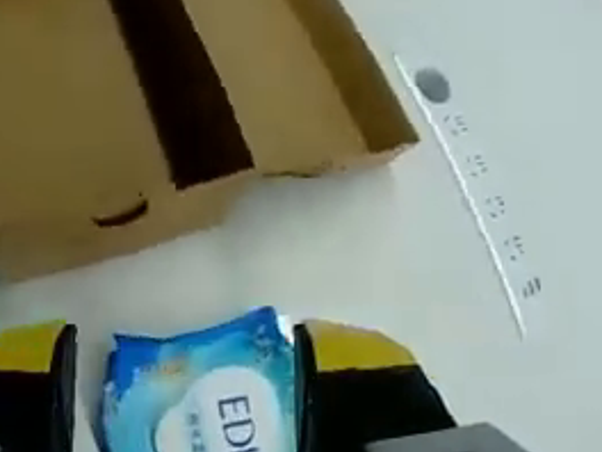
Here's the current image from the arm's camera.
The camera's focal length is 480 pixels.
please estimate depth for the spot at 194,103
about 29.8 cm
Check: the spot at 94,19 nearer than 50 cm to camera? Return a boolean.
true
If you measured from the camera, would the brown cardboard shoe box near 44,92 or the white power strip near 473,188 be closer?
the brown cardboard shoe box
